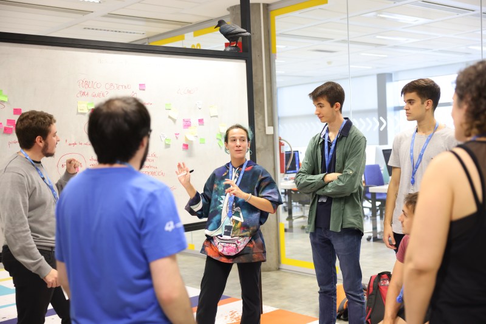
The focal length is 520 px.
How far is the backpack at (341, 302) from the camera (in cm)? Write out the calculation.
Opposite edges: (341, 283), (342, 320)
Physical span ≈ 29.1 cm
Apparent span = sqrt((342 - 341)^2 + (320 - 283)^2) = 37 px
Distance = focal length * physical span / apparent span = 520 * 29.1 / 37 = 409.0 cm
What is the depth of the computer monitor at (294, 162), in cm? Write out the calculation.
Opposite edges: (294, 150), (294, 173)
Physical span ≈ 27.4 cm
Apparent span = 173 - 150 = 23 px
Distance = focal length * physical span / apparent span = 520 * 27.4 / 23 = 619.5 cm
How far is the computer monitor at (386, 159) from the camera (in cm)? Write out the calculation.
Opposite edges: (389, 148), (389, 176)
Physical span ≈ 27.2 cm
Apparent span = 176 - 148 = 28 px
Distance = focal length * physical span / apparent span = 520 * 27.2 / 28 = 505.1 cm
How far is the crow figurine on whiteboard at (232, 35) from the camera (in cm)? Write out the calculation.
Opposite edges: (217, 21), (250, 36)
Physical span ≈ 28.6 cm
Apparent span = sqrt((250 - 217)^2 + (36 - 21)^2) = 36 px
Distance = focal length * physical span / apparent span = 520 * 28.6 / 36 = 413.1 cm
